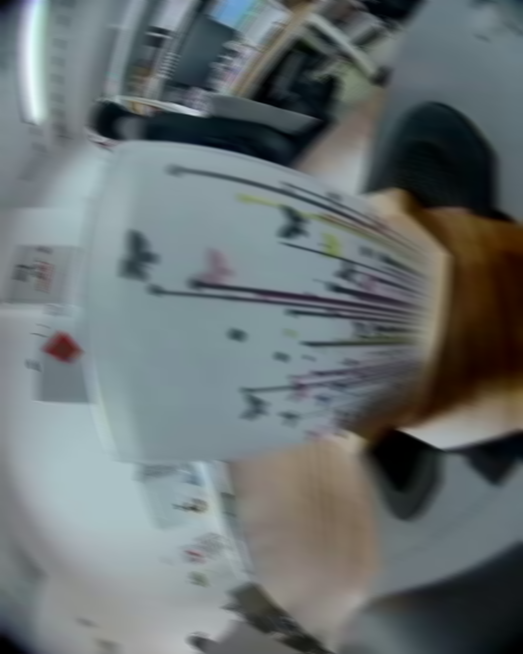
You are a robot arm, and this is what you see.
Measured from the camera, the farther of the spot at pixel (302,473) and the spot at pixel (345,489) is the spot at pixel (302,473).
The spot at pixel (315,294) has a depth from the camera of 0.066 m.
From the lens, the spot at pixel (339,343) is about 0.073 m away.
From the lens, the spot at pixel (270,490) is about 0.213 m away.
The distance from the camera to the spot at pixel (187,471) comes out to 0.628 m.
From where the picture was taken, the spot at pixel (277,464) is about 0.198 m away.
